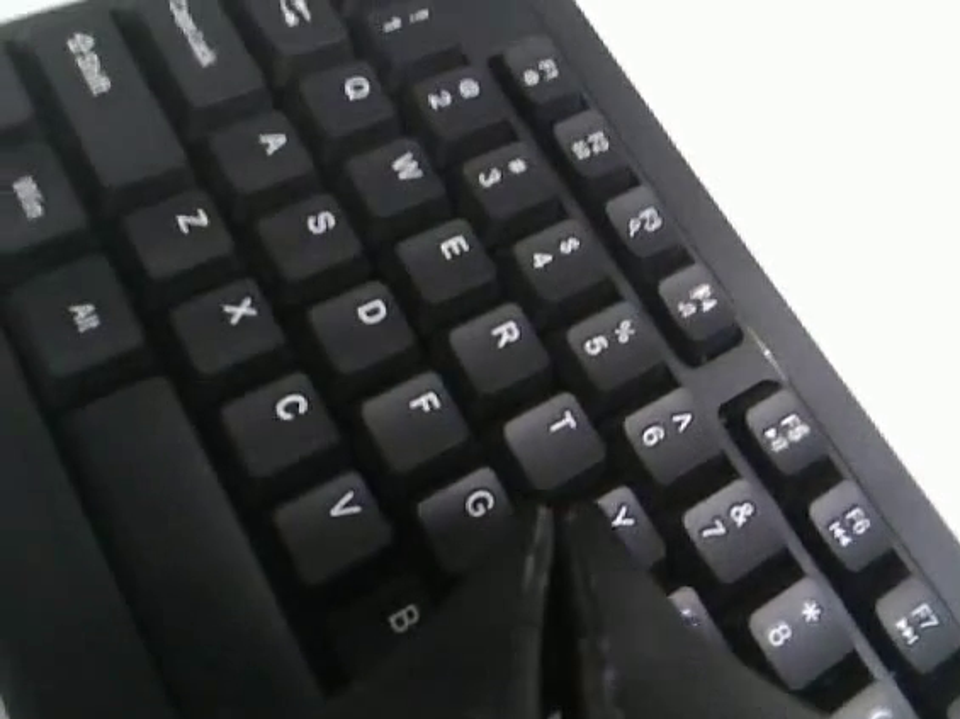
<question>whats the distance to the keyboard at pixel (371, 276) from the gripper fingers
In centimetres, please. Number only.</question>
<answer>7</answer>
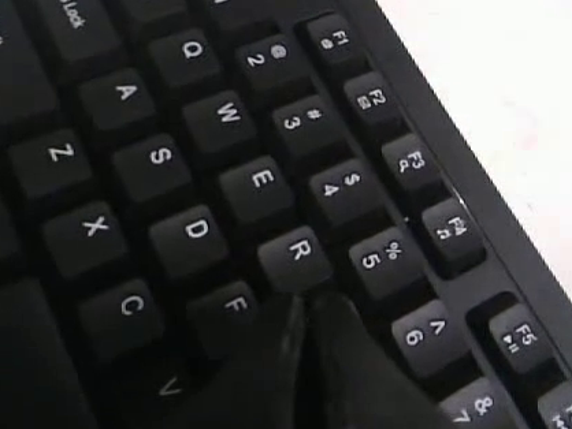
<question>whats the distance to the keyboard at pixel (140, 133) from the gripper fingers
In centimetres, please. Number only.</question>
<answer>7</answer>
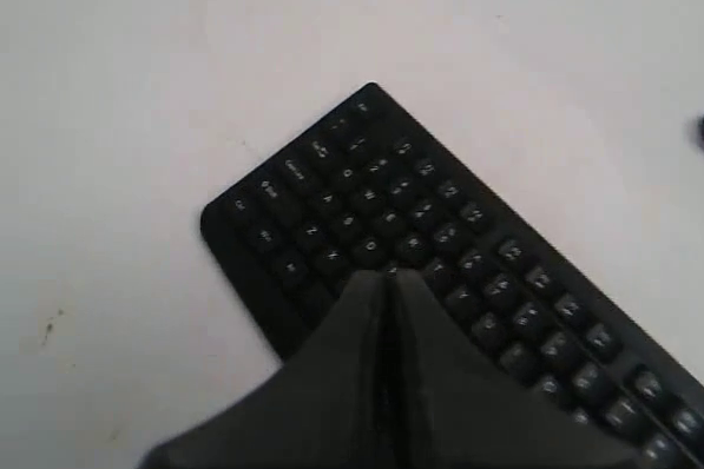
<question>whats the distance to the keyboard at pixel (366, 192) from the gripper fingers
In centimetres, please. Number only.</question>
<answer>21</answer>
